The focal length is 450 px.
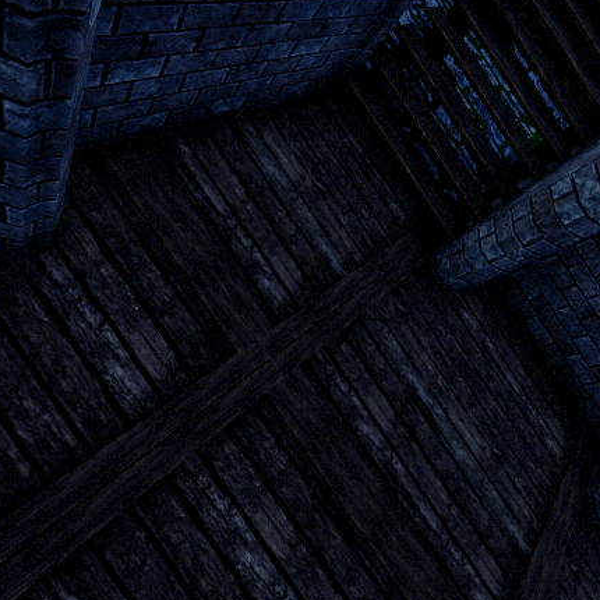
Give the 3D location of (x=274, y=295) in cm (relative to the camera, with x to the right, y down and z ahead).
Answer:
(-18, -4, 347)

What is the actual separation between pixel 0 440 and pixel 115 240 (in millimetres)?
1272

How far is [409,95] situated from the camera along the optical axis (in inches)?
176

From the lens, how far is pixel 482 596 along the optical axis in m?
3.52

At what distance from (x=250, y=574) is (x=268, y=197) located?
2676mm

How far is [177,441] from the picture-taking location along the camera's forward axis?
9.13 feet

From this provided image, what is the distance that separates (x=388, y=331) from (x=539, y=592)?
260 centimetres

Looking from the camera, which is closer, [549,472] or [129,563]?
[129,563]

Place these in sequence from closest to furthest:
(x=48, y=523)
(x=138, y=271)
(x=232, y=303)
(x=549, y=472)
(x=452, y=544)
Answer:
(x=48, y=523) < (x=138, y=271) < (x=232, y=303) < (x=452, y=544) < (x=549, y=472)

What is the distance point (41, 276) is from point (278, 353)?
1.54 m

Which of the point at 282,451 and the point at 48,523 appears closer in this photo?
the point at 48,523

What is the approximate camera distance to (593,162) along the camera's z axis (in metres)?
3.23

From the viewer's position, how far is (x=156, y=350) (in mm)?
2923

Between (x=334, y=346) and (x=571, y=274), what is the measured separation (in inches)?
104

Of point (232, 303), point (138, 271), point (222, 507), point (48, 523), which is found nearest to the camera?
point (48, 523)

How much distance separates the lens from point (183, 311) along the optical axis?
121 inches

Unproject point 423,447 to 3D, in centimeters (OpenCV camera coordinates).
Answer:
(105, 123, 371)

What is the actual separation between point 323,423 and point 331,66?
316 centimetres

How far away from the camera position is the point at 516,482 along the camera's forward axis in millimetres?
4117

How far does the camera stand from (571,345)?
4629mm

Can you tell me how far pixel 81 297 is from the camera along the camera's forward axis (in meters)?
2.81

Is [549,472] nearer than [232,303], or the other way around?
[232,303]

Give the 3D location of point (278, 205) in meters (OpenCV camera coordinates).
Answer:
(-0.17, -0.80, 3.77)
